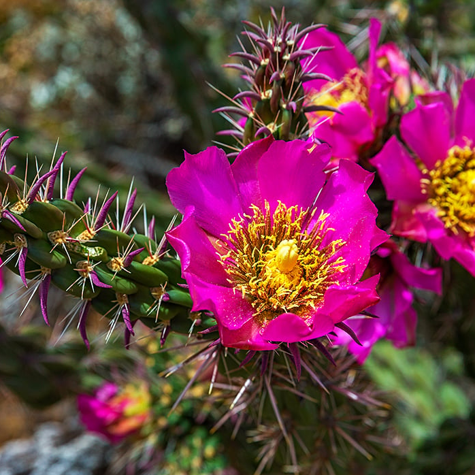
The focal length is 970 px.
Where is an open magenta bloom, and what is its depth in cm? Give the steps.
Location: (275, 241)
Endpoints: (185, 157), (352, 314)
Apparent span = sqrt((352 - 185)^2 + (314 - 157)^2) = 229 px
Real span ≈ 6.8 cm
Distance from the camera = focal length * real span / apparent span = 970 * 6.8 / 229 = 28.8 cm
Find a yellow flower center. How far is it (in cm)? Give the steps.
Location: (281, 259)
Endpoints: (222, 237), (337, 280)
Apparent span = sqrt((337 - 222)^2 + (280 - 237)^2) = 123 px
Real span ≈ 3.7 cm
Distance from the camera = focal length * real span / apparent span = 970 * 3.7 / 123 = 29.2 cm
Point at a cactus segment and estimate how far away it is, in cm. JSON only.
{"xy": [36, 227], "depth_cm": 27.7}
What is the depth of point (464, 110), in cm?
33.1
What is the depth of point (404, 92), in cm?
34.5
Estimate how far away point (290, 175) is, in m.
0.286
